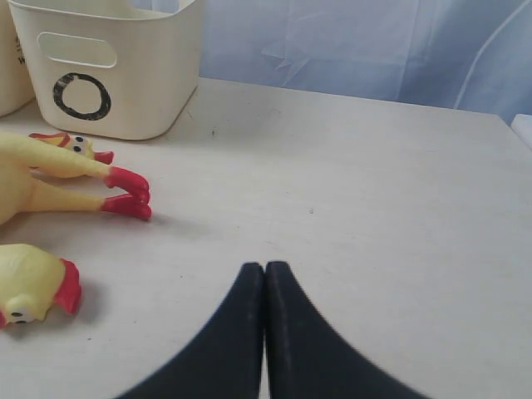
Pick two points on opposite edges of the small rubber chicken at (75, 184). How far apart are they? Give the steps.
Physical size ≈ 7.0 cm
Opposite edges: (75, 138), (75, 210)
Size in the image = 210 - 138 = 72 px
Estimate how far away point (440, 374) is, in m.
0.289
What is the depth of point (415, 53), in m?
0.736
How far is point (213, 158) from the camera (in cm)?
48.2
